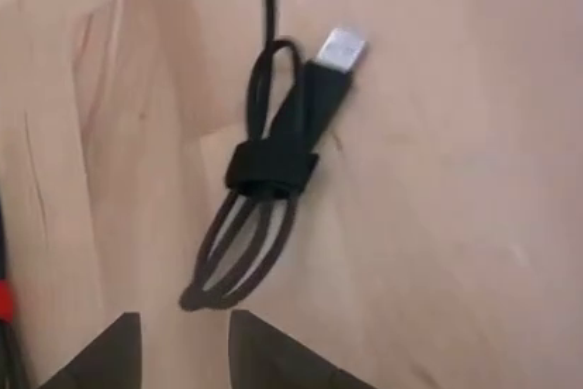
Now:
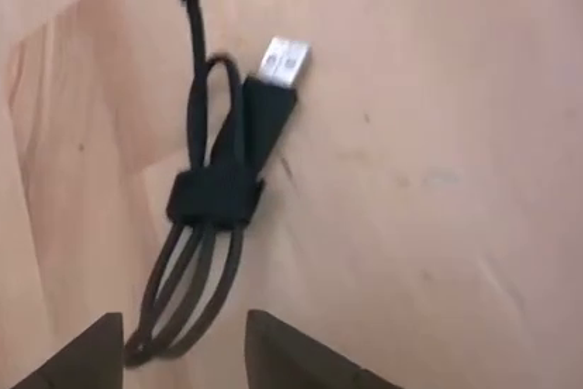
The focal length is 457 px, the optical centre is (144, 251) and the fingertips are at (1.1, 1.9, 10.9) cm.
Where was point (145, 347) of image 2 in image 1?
[198, 297]
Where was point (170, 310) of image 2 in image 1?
[223, 267]
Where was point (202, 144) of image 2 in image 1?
[262, 118]
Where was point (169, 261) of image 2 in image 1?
[224, 223]
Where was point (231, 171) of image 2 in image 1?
[290, 142]
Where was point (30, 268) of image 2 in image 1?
[83, 222]
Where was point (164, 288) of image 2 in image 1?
[217, 247]
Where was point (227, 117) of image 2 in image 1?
[288, 95]
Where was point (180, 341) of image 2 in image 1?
[234, 292]
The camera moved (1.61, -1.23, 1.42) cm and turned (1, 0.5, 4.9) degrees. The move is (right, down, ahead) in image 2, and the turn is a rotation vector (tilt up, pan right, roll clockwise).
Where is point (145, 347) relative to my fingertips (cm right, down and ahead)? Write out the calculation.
Same point in image 1: (198, 297)
Lens distortion: small
Without the rotation = (198, 297) rotated by (-1, -0.5, -4.9) degrees = (198, 300)
Parallax in x = 198 - 145 = 53 px
Pixels from centre = 198 - 144 = 54 px
Depth = (focal length * move right - pixels from centre * move ahead) / parallax = (457 * 1.61 - 54 * 1.42) / 53 = (735.77 - 76.68) / 53 = 659.09 / 53 = 12.4 cm
Right of the camera = (x - centre x) * depth / focal length = (145 - 144) * 12.4 / 457 = 0.0 cm
Down from the camera = (y - centre y) * depth / focal length = (347 - 251) * 12.4 / 457 = 2.6 cm
Offset = (right, down, depth) - fingertips = (0.0, 2.6, 12.4) - (1.1, 1.9, 10.9) = (-1.1, 0.7, 1.5) cm
Between the fingers? maybe
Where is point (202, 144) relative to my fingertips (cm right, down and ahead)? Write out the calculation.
Same point in image 1: (262, 118)
Lens distortion: small
Without the rotation = (262, 118) rotated by (-1, -0.5, -4.9) degrees = (246, 118)
Parallax in x = 246 - 202 = 44 px
Pixels from centre = 246 - 144 = 102 px
Depth = (focal length * move right - pixels from centre * move ahead) / parallax = (457 * 1.61 - 102 * 1.42) / 44 = (735.77 - 144.84) / 44 = 590.93 / 44 = 13.4 cm
Right of the camera = (x - centre x) * depth / focal length = (202 - 144) * 13.4 / 457 = 1.7 cm
Down from the camera = (y - centre y) * depth / focal length = (144 - 251) * 13.4 / 457 = -3.1 cm
Offset = (right, down, depth) - fingertips = (1.7, -3.1, 13.4) - (1.1, 1.9, 10.9) = (0.6, -5.0, 2.5) cm
Between the fingers? no
